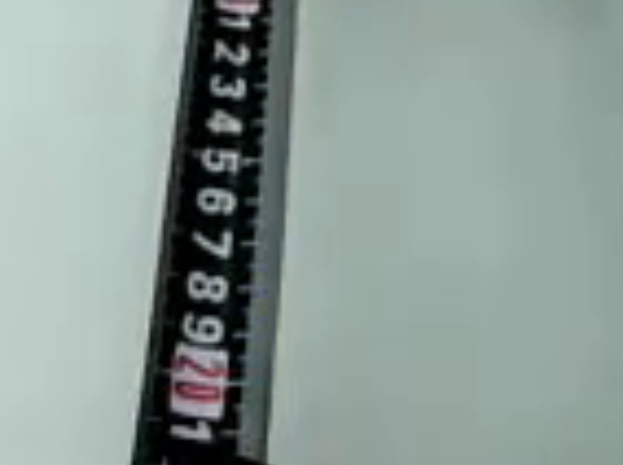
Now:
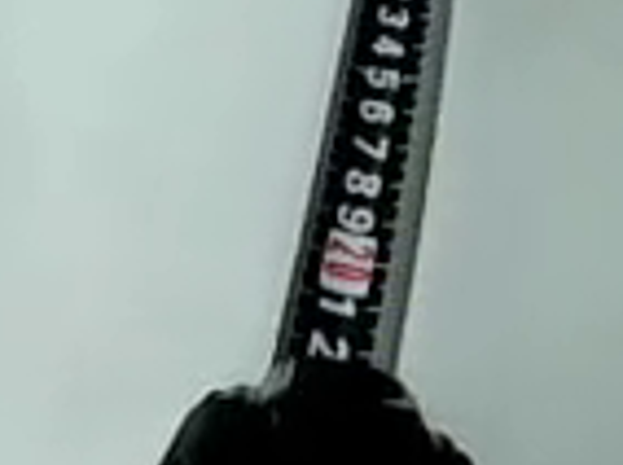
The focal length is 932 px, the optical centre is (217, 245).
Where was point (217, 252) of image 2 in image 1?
[82, 292]
